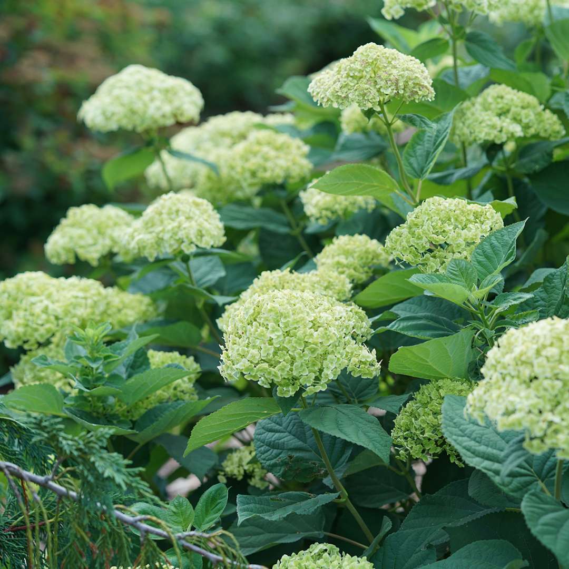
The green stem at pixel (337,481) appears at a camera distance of 109 centimeters.
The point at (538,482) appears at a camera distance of 94 centimeters.
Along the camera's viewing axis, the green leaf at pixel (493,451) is 95 centimeters out.
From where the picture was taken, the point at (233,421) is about 106 centimeters away.
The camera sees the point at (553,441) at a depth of 85 centimeters.
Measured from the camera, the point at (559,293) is 106 centimeters away.
